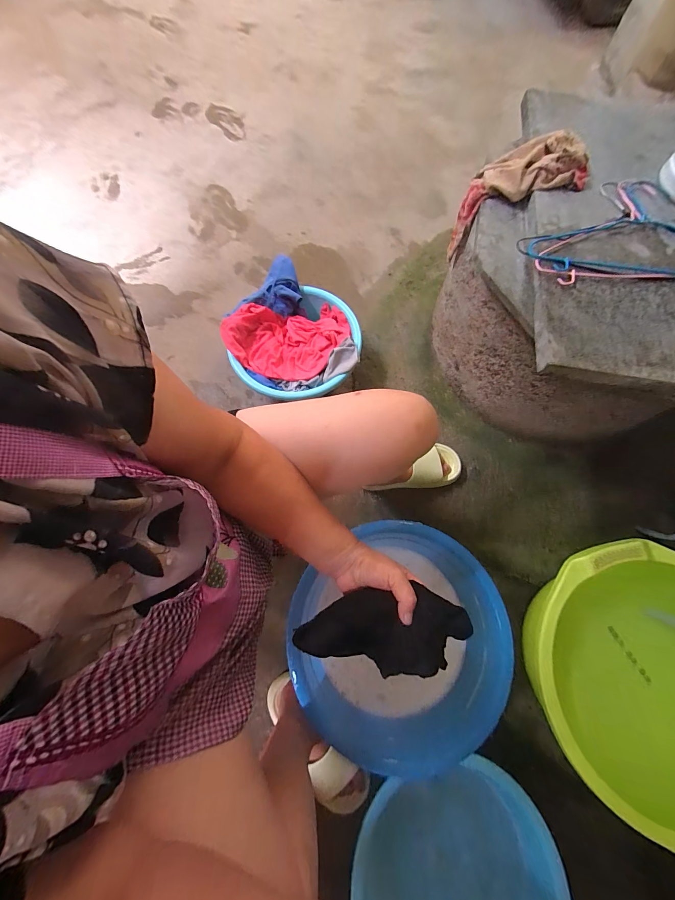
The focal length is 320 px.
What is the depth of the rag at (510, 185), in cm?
60.7
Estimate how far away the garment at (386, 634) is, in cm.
36.4
